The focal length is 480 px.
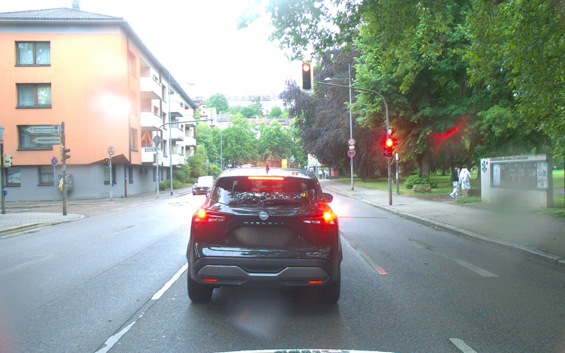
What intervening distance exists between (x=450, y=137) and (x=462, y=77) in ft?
13.3

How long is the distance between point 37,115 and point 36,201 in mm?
5704

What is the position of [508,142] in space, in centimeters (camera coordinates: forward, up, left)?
(3274, 204, -1526)

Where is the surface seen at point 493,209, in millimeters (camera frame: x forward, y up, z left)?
(17414, -1268, -7575)

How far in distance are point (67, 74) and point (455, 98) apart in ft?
95.8

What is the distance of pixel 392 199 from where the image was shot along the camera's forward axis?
1058 inches

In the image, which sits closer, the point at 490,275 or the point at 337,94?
the point at 490,275

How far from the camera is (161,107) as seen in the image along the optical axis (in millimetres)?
47382

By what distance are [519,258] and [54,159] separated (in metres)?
30.0

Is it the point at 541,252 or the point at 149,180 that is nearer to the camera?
the point at 541,252

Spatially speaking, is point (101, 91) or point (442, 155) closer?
point (101, 91)

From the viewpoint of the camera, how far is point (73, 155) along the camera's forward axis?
33127mm

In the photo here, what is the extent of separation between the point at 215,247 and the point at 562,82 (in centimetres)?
1851

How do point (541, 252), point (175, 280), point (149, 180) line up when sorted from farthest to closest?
point (149, 180) > point (541, 252) > point (175, 280)

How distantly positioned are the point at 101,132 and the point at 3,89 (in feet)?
23.5

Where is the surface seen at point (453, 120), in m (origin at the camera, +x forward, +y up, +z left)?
(33.86, 3.60, -11.82)

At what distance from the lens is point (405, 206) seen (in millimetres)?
21279

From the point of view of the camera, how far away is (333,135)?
165 feet

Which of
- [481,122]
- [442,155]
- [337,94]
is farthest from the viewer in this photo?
[337,94]

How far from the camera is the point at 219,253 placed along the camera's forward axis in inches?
198

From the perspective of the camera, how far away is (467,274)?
7.61 meters

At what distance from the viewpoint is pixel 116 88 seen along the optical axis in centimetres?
3333

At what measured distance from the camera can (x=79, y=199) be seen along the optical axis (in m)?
33.4
